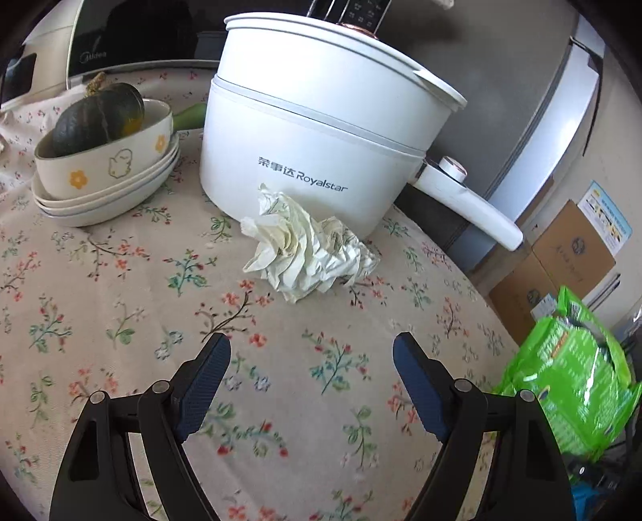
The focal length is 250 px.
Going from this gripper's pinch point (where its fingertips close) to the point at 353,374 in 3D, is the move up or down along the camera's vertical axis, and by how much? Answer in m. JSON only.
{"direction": "down", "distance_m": 0.039}

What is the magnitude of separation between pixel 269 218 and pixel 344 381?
119 mm

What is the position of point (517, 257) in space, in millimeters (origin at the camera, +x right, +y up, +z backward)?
(888, 55, -802)

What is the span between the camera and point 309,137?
143mm

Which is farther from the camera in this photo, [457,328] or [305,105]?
[457,328]

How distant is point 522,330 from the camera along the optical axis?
2.493 ft

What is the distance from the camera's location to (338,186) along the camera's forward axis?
171mm

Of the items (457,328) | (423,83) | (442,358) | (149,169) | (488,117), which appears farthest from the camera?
(488,117)

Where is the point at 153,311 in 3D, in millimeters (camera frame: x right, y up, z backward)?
(-108, -28, -139)

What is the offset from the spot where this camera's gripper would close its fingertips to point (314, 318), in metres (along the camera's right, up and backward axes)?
(0.001, -0.001, -0.052)

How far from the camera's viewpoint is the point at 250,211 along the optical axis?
193 millimetres

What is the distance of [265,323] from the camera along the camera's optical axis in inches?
6.50

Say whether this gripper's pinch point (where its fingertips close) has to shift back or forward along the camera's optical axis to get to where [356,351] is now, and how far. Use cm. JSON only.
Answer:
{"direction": "forward", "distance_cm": 4.5}

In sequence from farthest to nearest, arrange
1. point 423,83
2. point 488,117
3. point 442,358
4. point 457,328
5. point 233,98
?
point 488,117, point 457,328, point 442,358, point 233,98, point 423,83

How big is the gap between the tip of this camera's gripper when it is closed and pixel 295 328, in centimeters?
4.3

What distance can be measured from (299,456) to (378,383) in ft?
0.26

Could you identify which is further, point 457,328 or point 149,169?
point 457,328

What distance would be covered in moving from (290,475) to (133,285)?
16.2cm

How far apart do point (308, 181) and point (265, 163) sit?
1.34 inches

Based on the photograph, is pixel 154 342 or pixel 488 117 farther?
pixel 488 117

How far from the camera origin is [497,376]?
0.20 metres

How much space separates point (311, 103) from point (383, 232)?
0.20 metres

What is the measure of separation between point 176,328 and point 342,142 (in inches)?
6.37

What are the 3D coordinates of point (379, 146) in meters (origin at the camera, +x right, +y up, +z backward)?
(0.045, 0.084, -0.149)

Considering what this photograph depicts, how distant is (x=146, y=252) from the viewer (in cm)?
16.3

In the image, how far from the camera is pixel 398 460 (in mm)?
124

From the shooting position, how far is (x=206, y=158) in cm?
19.1
